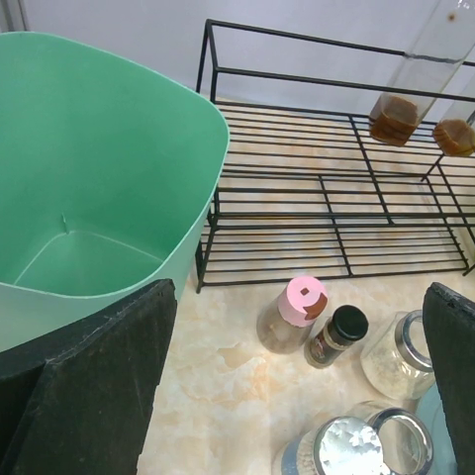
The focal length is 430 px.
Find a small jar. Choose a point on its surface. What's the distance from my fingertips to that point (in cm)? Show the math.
Where the fingertips would meet: at (294, 293), depth ~ 14.9 cm
Small jar: at (397, 365), depth ~ 46.8 cm
Forward = object depth - fingertip depth = 46.8 - 14.9 = 31.9 cm
Right of the fingertips ~ 11.2 cm
Down from the fingertips ~ 12.1 cm
Distance = sqrt(forward**2 + right**2 + down**2) = sqrt(31.9**2 + 11.2**2 + 12.1**2) = 35.9 cm
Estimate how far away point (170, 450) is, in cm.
43.5
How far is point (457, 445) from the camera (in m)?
0.12
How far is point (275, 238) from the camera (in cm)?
61.8
